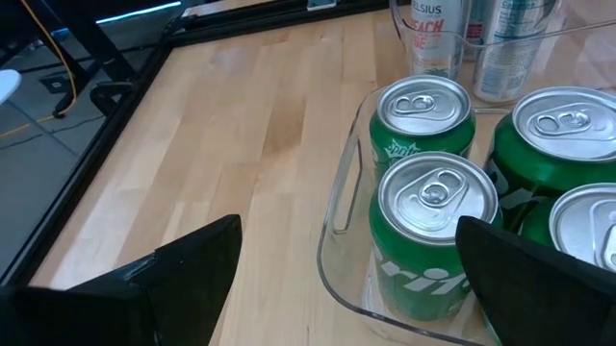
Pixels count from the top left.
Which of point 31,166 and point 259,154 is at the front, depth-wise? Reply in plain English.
I'd say point 259,154.

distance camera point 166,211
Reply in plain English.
About 34.8 centimetres from the camera.

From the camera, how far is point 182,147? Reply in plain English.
Point 182,147 sits about 41.4 centimetres away.

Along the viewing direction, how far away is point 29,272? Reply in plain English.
It's about 33.1 centimetres away.

